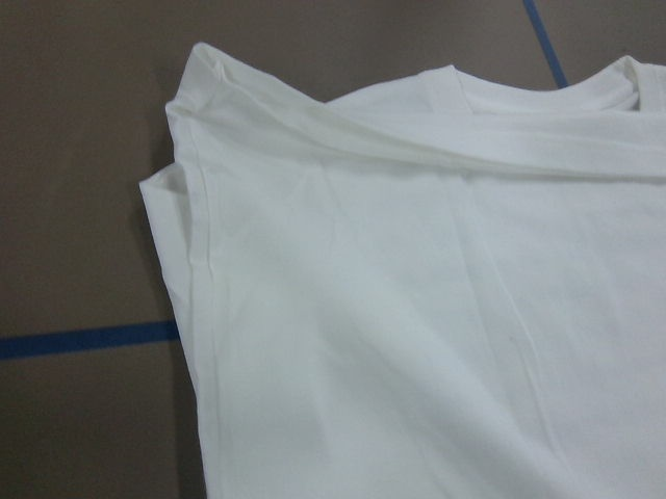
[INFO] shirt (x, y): 364,312
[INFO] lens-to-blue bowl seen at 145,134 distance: No blue bowl visible.
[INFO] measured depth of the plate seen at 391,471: Not in the image.
